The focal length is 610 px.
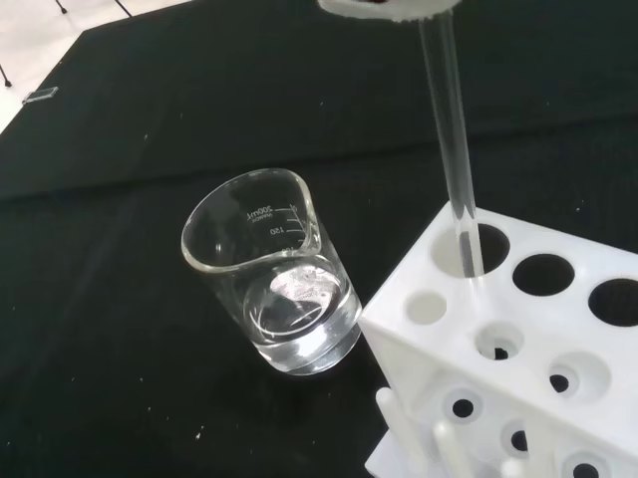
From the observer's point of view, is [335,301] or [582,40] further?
[582,40]

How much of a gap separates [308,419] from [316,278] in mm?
76

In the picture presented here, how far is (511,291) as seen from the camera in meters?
0.23

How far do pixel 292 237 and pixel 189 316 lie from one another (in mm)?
104

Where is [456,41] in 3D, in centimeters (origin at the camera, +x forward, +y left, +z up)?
(51.3, -11.2, 16.7)

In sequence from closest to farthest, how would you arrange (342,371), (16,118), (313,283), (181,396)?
(313,283), (342,371), (181,396), (16,118)

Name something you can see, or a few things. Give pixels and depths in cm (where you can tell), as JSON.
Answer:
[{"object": "beaker", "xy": [273, 285]}, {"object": "clear glass rod", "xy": [454, 149]}, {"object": "white test tube rack", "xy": [518, 348], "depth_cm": 21.3}]

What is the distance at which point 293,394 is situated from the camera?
0.33 meters

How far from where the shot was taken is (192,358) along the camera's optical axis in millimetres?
375

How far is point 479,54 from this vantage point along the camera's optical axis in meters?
0.49

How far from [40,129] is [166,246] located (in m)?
0.31

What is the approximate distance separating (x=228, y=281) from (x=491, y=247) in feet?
0.38

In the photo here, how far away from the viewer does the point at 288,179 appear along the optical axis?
30.6 centimetres

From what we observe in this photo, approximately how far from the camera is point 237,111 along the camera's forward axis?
556 millimetres

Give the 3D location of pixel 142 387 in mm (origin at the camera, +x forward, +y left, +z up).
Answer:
(373, 110, -90)

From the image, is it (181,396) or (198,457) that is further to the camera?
(181,396)

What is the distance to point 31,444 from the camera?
0.37 meters

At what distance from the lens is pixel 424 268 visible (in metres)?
0.24
